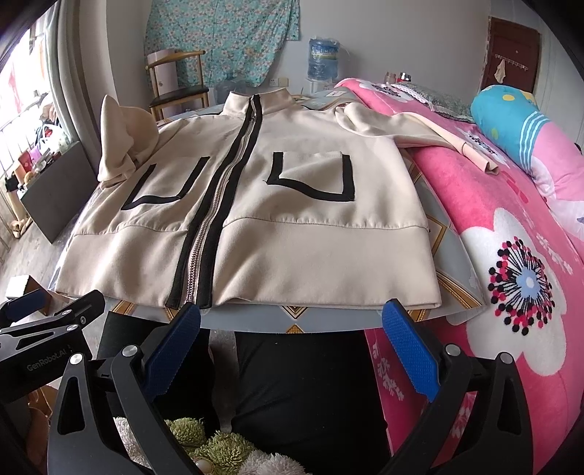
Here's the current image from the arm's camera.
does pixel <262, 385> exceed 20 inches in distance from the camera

No.

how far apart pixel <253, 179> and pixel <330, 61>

74.2 inches.

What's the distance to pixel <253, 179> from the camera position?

11.6 inches.

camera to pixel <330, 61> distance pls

56.5 inches.

